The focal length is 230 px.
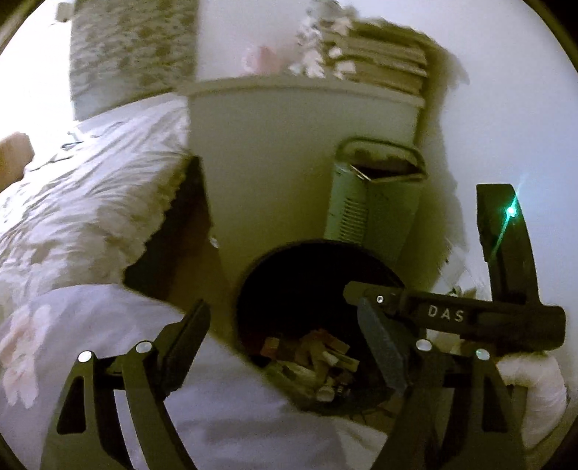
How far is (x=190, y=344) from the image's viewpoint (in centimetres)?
8.6

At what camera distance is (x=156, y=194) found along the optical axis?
2.289 feet

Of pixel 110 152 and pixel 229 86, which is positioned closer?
pixel 229 86

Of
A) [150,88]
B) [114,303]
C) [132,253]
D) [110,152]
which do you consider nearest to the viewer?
[114,303]

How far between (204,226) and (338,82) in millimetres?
990

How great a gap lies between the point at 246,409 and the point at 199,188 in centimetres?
138.6

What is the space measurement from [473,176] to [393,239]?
25.0cm

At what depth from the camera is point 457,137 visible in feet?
1.292

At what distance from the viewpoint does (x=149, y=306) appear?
193 mm

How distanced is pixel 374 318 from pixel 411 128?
0.603 meters

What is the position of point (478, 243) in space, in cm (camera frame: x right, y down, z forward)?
(41.9, 1.5, 37.3)

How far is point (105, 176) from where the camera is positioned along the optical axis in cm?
68.3

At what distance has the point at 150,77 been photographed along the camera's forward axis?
44.54 inches

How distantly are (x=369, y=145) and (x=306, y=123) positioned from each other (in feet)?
0.502

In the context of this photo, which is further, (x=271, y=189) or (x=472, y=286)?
(x=271, y=189)

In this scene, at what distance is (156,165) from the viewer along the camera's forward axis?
76.2 centimetres

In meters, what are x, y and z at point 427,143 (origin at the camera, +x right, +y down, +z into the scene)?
(0.379, -0.253, 0.504)

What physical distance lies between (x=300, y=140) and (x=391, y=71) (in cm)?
30.4

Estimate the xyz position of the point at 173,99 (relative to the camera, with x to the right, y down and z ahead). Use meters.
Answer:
(-0.820, -0.987, 1.266)

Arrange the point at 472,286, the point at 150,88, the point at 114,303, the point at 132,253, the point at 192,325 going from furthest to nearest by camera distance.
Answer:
the point at 150,88
the point at 132,253
the point at 472,286
the point at 114,303
the point at 192,325

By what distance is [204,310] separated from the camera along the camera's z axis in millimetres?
104

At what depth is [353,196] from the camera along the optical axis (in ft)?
1.436

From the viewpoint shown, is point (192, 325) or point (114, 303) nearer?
point (192, 325)
